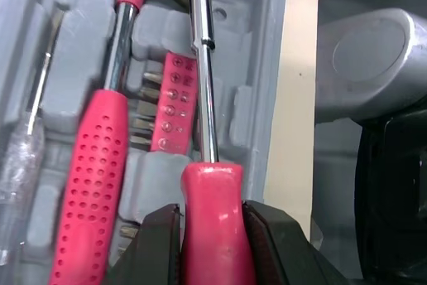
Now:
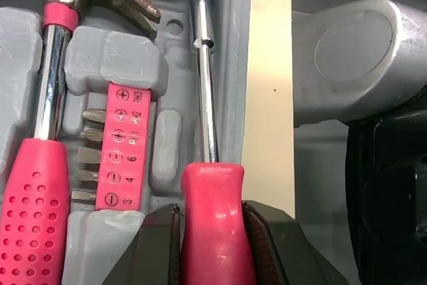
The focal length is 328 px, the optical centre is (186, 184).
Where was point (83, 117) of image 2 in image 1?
[143, 77]
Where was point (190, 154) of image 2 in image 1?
[229, 118]
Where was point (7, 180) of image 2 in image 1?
[81, 121]
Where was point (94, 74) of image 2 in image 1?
[156, 44]
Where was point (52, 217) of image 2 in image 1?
[115, 153]
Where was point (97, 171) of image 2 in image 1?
[153, 121]
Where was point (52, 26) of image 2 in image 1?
[123, 3]
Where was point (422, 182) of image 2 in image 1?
[426, 168]
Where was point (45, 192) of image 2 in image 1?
[112, 133]
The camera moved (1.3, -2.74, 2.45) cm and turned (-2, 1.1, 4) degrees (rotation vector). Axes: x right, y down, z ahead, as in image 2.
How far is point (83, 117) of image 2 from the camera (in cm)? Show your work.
In image 1: (143, 77)
Lens distortion: small
Without the rotation = (143, 77) rotated by (2, -1.1, -4) degrees = (128, 67)
Shift in y = 67 - 117 = -50 px
Pixels from centre = 67 - 184 = -117 px
Depth = (focal length · move down - pixels from centre · move ahead) / shift = (328 · (-2.74) - (-117) · 2.45) / (-50) = (-898.72 - (-286.65)) / (-50) = -612.07 / (-50) = 12.2 cm
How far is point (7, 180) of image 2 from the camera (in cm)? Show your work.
In image 1: (81, 121)
Lens distortion: small
Without the rotation = (81, 121) rotated by (2, -1.1, -4) degrees = (69, 116)
Shift in y = 116 - 180 = -64 px
Pixels from centre = 116 - 184 = -68 px
Depth = (focal length · move down - pixels from centre · move ahead) / shift = (328 · (-2.74) - (-68) · 2.45) / (-64) = (-898.72 - (-166.6)) / (-64) = -732.12 / (-64) = 11.4 cm
